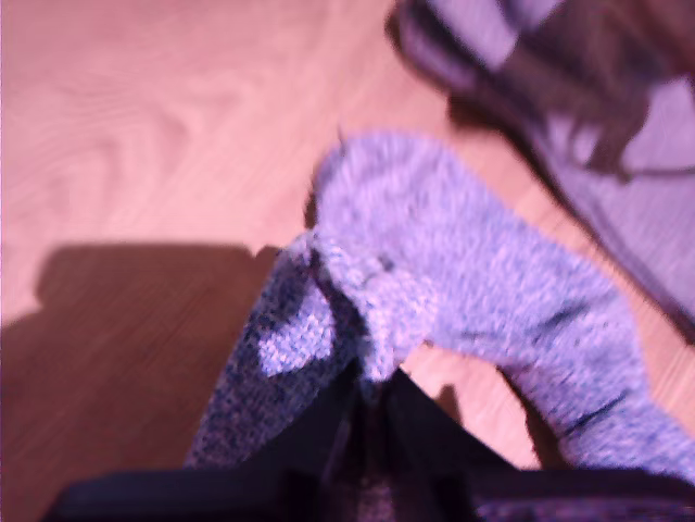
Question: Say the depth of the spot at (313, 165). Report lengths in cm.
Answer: Roughly 23.4 centimeters.

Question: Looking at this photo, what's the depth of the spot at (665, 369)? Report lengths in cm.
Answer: 24.0 centimeters or so.

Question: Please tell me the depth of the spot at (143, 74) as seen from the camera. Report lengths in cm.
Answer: It's roughly 23.0 centimeters from the lens.

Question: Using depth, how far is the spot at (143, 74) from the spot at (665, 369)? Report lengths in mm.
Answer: 286 millimeters

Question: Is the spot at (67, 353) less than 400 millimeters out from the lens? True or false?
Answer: true

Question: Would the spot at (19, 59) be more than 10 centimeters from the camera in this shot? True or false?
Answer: true

